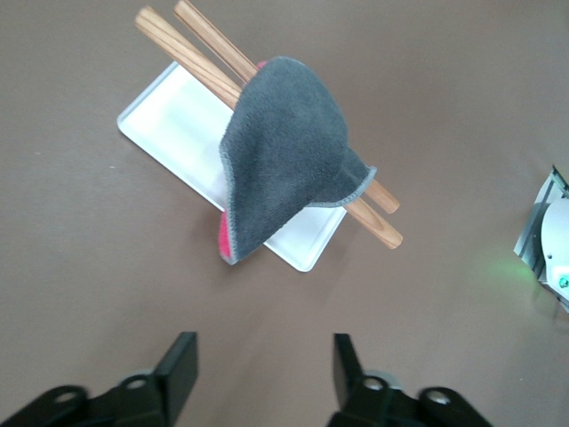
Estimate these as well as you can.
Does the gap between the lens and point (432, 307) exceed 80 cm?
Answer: no
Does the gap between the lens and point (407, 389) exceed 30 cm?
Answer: yes
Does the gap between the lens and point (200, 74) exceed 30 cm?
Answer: no
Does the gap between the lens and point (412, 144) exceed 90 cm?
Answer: no
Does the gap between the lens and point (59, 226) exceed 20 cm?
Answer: yes
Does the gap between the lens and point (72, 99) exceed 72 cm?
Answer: no
